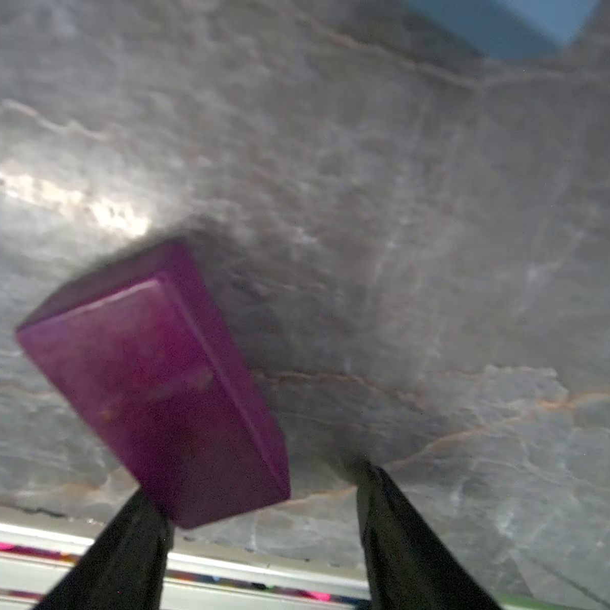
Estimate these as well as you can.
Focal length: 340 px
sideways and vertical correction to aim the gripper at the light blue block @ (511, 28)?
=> right 0.031 m, up 0.097 m
